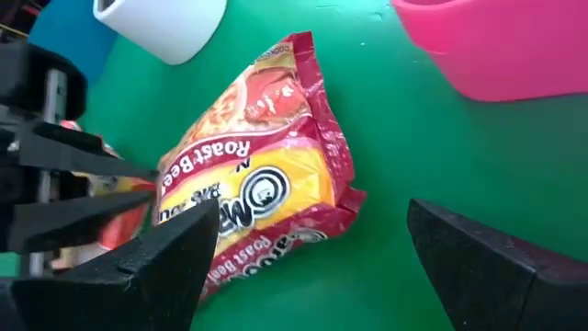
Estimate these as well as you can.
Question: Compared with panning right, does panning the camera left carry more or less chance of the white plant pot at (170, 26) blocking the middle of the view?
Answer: more

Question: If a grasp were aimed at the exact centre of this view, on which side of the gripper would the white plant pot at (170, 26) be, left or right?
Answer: left

